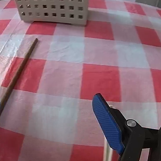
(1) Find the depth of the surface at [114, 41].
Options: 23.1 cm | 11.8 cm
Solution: 23.1 cm
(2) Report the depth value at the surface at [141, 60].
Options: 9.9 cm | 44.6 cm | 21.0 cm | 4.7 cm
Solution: 21.0 cm
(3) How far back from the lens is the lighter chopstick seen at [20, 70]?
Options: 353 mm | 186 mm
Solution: 186 mm
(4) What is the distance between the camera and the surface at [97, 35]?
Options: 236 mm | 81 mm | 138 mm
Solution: 236 mm
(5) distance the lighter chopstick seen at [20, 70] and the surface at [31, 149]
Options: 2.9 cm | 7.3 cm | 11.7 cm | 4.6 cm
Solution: 11.7 cm
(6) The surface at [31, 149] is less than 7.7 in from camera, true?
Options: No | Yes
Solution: Yes
